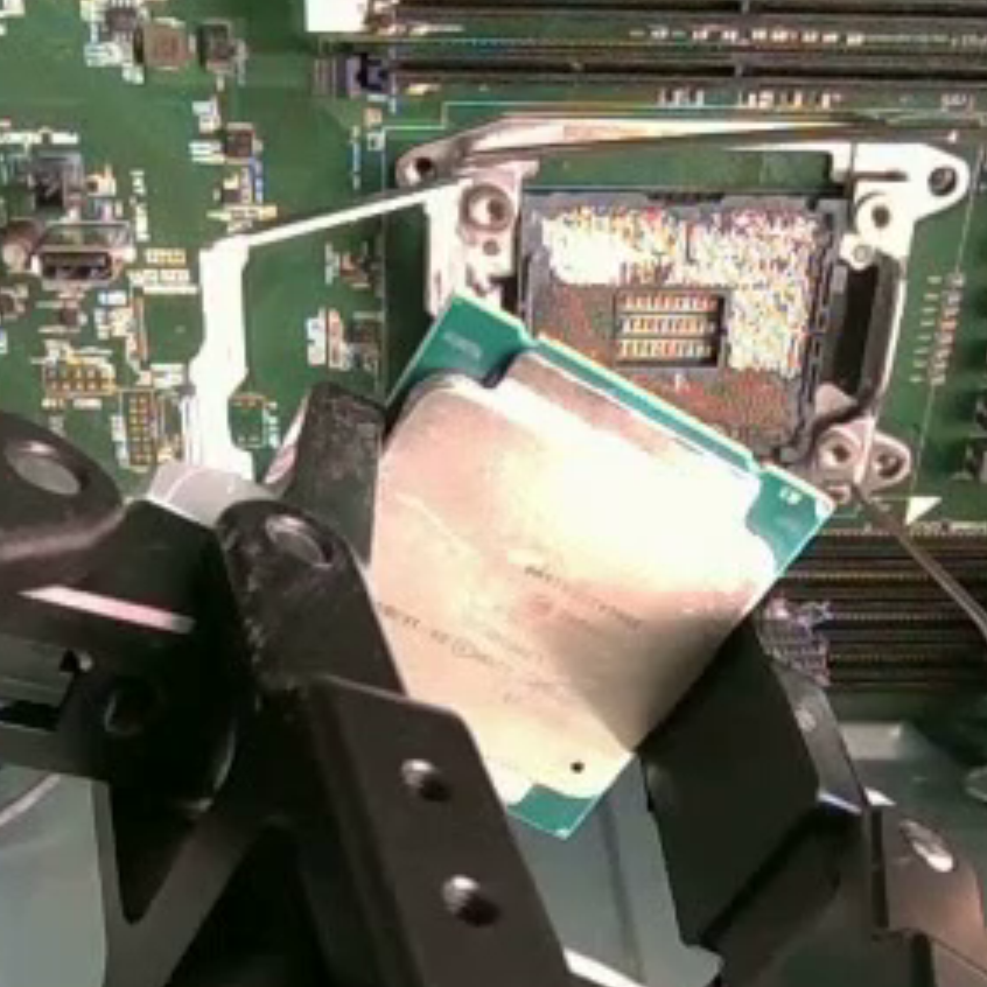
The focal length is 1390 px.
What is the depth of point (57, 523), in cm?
10.4
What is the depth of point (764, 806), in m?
0.130
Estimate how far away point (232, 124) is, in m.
0.243
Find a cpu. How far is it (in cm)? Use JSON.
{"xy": [558, 561], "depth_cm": 14.3}
